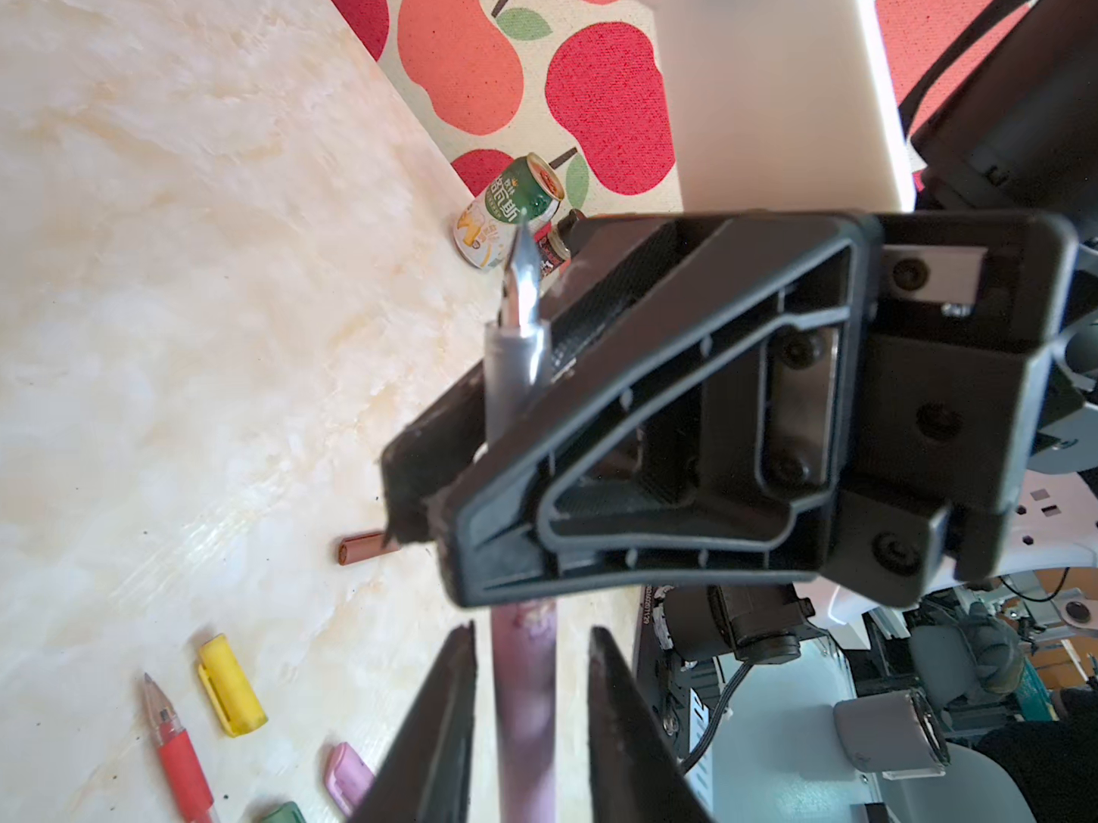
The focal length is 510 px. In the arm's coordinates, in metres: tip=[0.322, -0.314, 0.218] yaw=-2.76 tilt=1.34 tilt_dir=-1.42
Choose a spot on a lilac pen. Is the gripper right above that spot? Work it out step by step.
Lilac pen: at (526, 708)
Spot straight below the gripper: (525, 652)
Offset right in the image: about 0.006 m
Offset up in the image: about -0.007 m
Image right, in the arm's axes = (cos(yaw), sin(yaw)) = (cos(-2.76), sin(-2.76)) = (-0.928, -0.372)
Image up, in the arm's axes = (-sin(yaw), cos(yaw)) = (0.372, -0.928)
Move = offset right * image right + offset up * image up = 0.006 * (-0.928, -0.372) + (-0.007) * (0.372, -0.928) = (-0.008, 0.004) m
Target = tip + move = (0.322, -0.314) + (-0.008, 0.004) = (0.314, -0.310) m
Distance to move = sqrt((-0.008)^2 + 0.004^2) = 0.009 m
Lined up (within 0.02 m)? 0.009 < 0.02, so yes
